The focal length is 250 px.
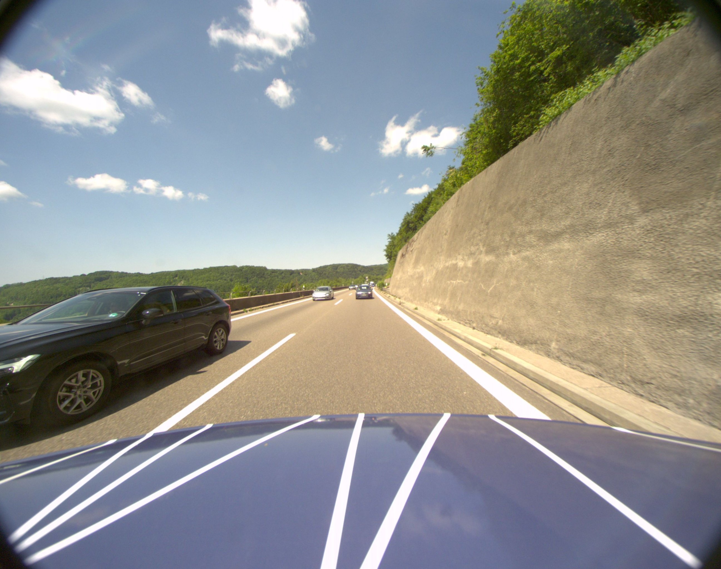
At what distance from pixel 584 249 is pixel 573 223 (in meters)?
0.59

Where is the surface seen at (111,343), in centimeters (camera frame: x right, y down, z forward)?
(-347, 78, 351)

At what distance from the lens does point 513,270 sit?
5.94m

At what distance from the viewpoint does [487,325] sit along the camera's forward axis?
6.48 meters

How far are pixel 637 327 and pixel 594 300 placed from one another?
0.76 meters

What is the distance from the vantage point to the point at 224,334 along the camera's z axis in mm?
6206

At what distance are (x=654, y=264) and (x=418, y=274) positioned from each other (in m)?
13.8

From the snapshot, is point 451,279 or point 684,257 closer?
point 684,257

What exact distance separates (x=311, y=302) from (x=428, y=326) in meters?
16.6

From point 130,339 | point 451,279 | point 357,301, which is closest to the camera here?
point 130,339

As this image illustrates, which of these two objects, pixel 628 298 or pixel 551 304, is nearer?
pixel 628 298

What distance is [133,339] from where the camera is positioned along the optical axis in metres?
3.84

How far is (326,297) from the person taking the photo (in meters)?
25.0

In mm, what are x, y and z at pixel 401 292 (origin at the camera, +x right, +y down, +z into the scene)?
(3502, 464, 22424)

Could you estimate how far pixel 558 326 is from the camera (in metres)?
4.24

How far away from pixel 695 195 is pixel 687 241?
52 cm

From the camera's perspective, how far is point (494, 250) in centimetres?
704

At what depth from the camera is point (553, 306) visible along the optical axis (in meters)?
4.48

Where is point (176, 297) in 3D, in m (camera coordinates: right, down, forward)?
(-3.69, 0.20, 5.04)

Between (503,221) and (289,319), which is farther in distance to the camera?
(289,319)

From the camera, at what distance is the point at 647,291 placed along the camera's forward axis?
3.05 metres

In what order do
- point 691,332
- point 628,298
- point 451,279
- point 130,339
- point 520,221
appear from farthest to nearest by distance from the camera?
point 451,279 → point 520,221 → point 130,339 → point 628,298 → point 691,332

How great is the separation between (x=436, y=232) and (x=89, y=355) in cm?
1440
